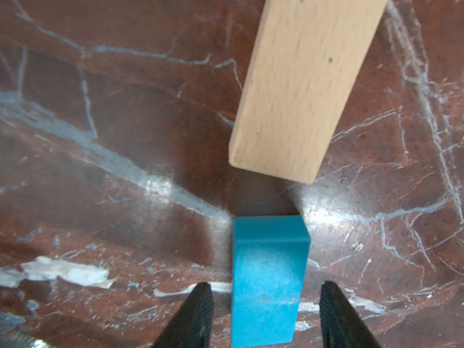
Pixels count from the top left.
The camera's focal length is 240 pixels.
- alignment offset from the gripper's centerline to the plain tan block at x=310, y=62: 1.2 cm right and 8.1 cm up.
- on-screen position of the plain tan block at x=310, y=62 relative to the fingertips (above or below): Above.
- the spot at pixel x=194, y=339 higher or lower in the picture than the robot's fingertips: Lower.
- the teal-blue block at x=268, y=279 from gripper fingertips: 0.6 cm.
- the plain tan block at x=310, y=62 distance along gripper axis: 0.7 cm.
